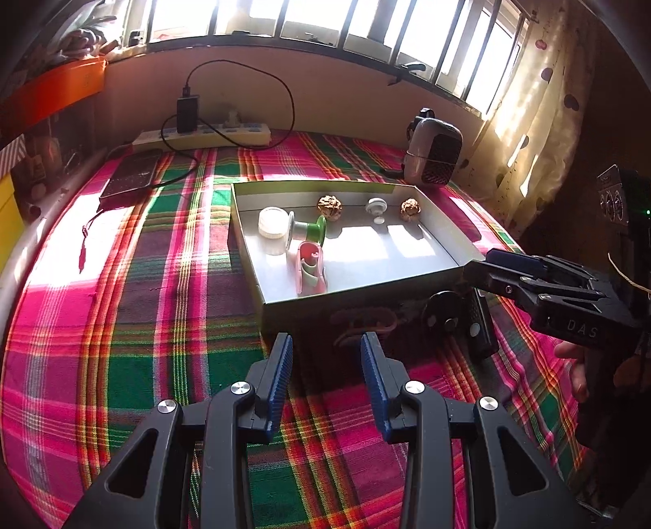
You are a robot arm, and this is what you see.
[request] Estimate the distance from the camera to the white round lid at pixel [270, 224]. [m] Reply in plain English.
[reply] The camera sees the white round lid at pixel [270, 224] at a depth of 0.218 m.
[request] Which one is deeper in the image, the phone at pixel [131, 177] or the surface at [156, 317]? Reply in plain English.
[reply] Of the surface at [156, 317] and the phone at pixel [131, 177], the more remote from the camera is the phone at pixel [131, 177].
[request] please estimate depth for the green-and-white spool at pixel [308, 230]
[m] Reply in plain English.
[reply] The distance from the camera to the green-and-white spool at pixel [308, 230] is 0.208 m.
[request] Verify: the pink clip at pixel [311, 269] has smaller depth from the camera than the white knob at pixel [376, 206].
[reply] Yes
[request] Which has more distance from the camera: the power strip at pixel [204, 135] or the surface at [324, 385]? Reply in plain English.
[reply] Of the surface at [324, 385] and the power strip at pixel [204, 135], the one with the larger depth is the power strip at pixel [204, 135].
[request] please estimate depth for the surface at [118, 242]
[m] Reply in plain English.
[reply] The camera is separated from the surface at [118, 242] by 0.181 m.
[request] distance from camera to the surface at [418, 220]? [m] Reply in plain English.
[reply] From the lens, the surface at [418, 220] is about 0.320 m away.
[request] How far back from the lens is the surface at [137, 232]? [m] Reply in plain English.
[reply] The surface at [137, 232] sits 0.195 m from the camera.
